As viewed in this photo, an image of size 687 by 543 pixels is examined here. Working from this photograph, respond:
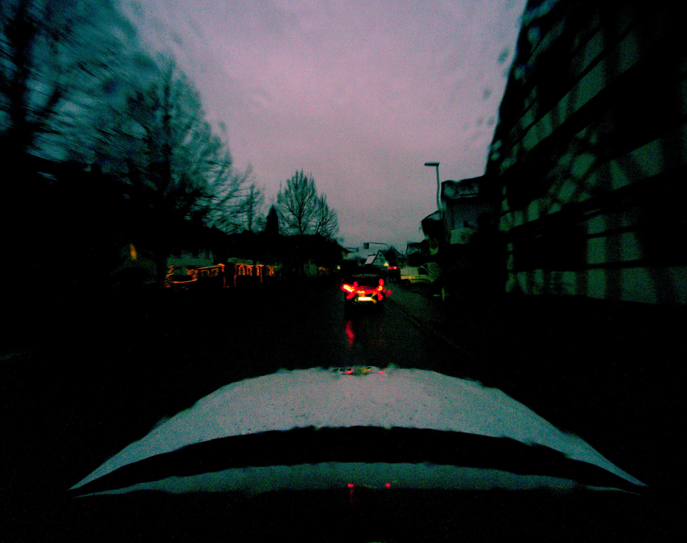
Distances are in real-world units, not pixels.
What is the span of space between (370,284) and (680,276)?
7.57 metres

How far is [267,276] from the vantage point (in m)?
23.5

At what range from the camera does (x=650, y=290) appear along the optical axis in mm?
4821

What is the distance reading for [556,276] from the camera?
7389 millimetres

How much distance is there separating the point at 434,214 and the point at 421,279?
1340 centimetres

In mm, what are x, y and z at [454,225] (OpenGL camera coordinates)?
(8085, 3306, -19493)

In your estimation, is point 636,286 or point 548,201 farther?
point 548,201

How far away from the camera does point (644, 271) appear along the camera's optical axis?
195 inches

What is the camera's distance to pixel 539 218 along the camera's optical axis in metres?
8.04

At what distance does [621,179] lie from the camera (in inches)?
208

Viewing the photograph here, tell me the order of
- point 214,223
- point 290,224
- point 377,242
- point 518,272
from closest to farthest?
point 518,272 → point 214,223 → point 290,224 → point 377,242

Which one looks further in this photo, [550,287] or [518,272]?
[518,272]

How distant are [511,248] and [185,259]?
37.2 metres

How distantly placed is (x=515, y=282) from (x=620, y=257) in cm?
438

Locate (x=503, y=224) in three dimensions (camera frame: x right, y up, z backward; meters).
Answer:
(6.28, 1.81, -10.40)

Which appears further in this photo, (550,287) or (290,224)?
(290,224)

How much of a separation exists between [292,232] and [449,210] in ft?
47.8

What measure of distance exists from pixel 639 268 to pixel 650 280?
320 millimetres

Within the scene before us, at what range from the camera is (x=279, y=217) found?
23622 millimetres

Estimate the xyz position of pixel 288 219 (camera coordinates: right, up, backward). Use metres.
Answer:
(-5.99, 4.99, -25.75)

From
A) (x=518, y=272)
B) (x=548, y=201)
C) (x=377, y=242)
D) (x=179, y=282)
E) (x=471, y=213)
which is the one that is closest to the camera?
(x=548, y=201)

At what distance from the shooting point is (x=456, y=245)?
18882 mm

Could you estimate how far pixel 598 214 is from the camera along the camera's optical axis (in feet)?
19.6
